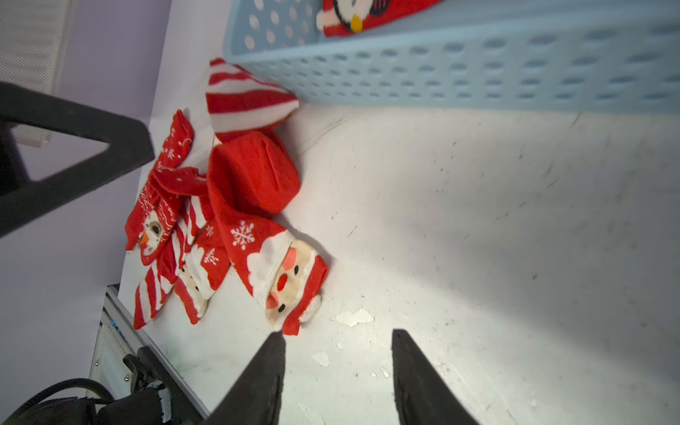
After turning this image 90 degrees to the left, is the basket at (556, 55) in the bottom or top half?
Top.

Moving the basket at (556, 55) away from the photo's centre by pulling: which side is the puller on, right or left?
Right.

